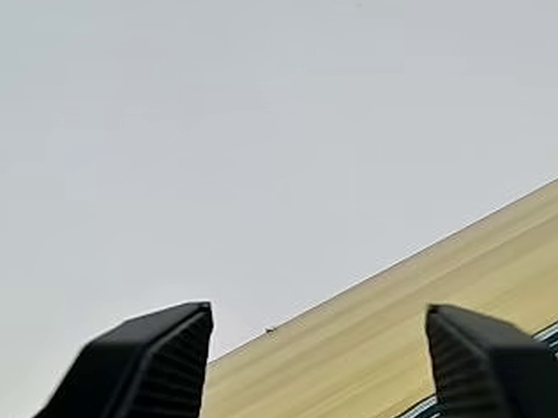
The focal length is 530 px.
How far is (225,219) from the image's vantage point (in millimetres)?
706

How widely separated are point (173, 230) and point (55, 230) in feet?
0.472

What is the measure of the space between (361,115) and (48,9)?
39.1 centimetres

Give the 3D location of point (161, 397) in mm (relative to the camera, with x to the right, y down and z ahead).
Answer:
(-17, 27, 74)

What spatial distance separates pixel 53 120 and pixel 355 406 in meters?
0.498

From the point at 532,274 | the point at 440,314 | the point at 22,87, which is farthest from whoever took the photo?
the point at 22,87

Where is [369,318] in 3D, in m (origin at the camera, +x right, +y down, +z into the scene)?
(0.103, 0.124, 0.591)

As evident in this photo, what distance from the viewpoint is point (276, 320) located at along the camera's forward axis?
0.719 metres

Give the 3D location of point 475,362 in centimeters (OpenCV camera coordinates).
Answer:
(2.7, 2.1, 7.1)

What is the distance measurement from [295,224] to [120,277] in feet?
0.781

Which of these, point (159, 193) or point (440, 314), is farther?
point (159, 193)

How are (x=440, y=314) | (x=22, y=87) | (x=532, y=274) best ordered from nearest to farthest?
(x=440, y=314)
(x=532, y=274)
(x=22, y=87)

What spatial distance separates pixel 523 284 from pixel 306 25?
41.2cm

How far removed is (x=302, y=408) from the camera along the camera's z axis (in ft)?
1.460

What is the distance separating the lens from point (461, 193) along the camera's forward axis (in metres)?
0.729

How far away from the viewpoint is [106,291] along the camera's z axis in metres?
0.696

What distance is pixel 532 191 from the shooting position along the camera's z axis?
0.731 meters

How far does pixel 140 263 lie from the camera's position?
2.293 ft

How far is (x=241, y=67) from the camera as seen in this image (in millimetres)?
691

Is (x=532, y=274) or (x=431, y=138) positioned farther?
(x=431, y=138)

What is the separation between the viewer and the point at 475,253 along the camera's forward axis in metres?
0.620

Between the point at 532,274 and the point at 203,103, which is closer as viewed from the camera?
the point at 532,274

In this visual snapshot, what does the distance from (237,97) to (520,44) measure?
0.375m
